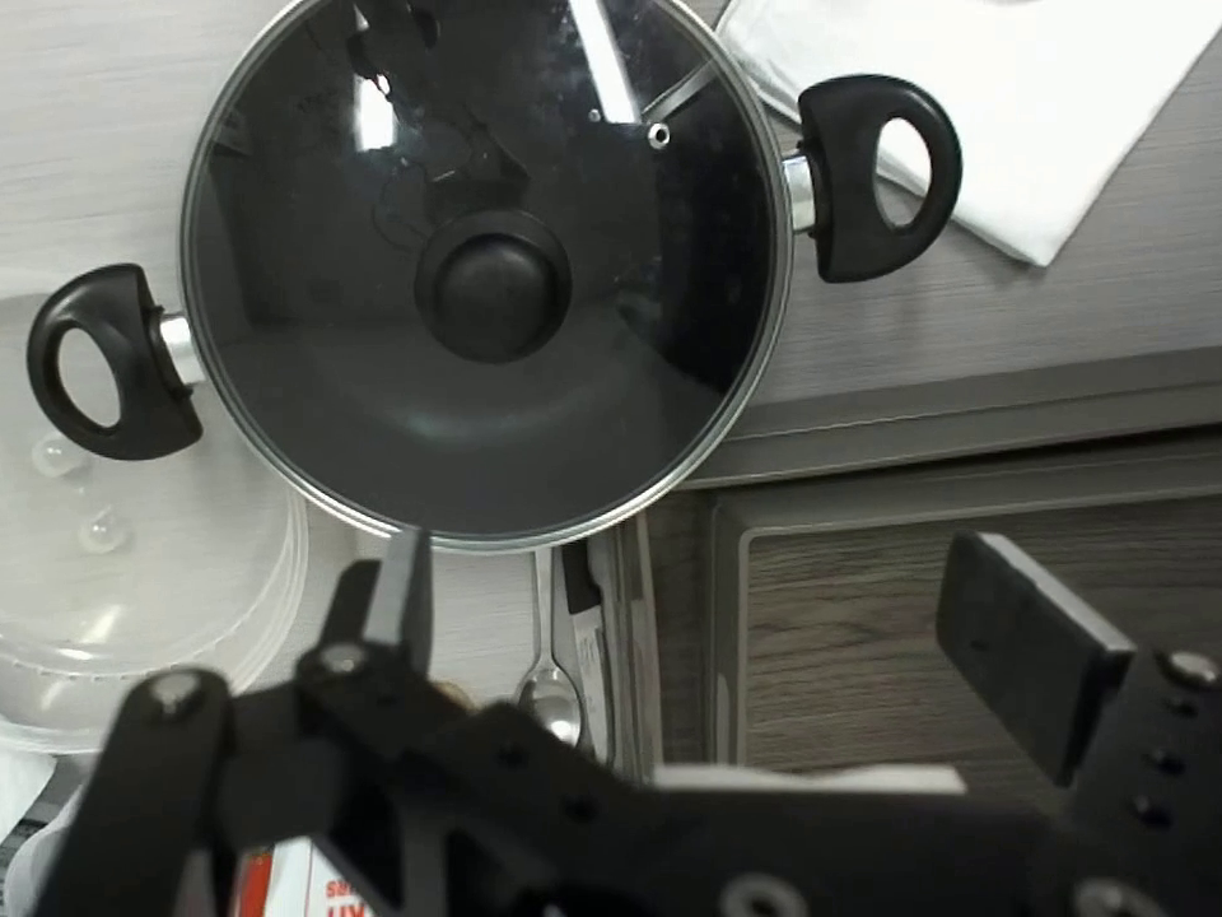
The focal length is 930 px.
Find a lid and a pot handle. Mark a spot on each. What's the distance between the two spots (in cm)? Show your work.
Lid: pixel (486, 246), depth ≈ 33.4 cm
Pot handle: pixel (102, 307), depth ≈ 37.8 cm
Offset in the image plane ≈ 15.7 cm
Depth offset = 37.8 - 33.4 = 4.4 cm
Total distance = √(offset in the image plane² + depth offset²) = √(15.7² + 4.4²) = 16.3 cm
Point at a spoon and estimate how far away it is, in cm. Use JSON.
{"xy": [549, 676], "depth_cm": 56.8}
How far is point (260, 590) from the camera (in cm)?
52.6
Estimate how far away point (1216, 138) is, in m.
0.478
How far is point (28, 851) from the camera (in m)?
0.543
